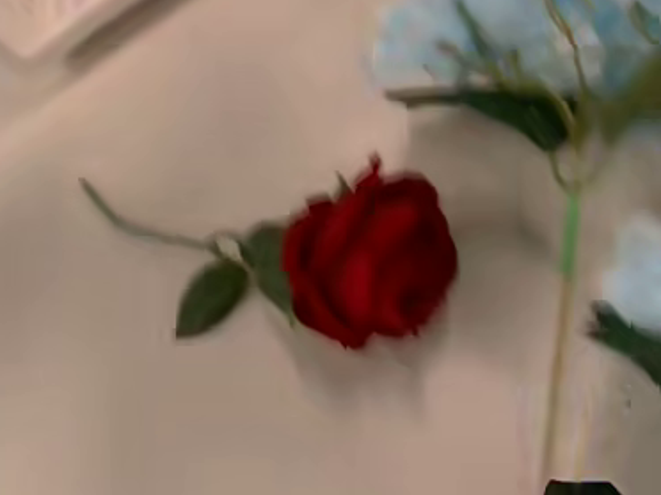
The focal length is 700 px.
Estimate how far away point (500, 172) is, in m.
0.35
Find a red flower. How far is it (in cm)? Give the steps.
Pixel: (377, 254)
Edge pixels: (287, 274), (449, 231)
Size in pixels = √((449 - 287)² + (274 - 231)²) = 168 px
Actual size ≈ 7.5 cm
Depth = focal length · actual size / size in pixels = 700 · 7.5 / 168 = 31.2 cm
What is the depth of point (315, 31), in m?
0.48
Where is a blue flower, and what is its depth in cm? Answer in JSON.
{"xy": [647, 277], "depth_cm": 20.8}
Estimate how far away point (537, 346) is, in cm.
29.6
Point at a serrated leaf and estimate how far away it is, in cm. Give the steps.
Pixel: (208, 297)
Edge pixels: (176, 331), (243, 264)
Size in pixels = √((243 - 176)² + (331 - 264)²) = 95 px
Actual size ≈ 5.6 cm
Depth = focal length · actual size / size in pixels = 700 · 5.6 / 95 = 41.3 cm
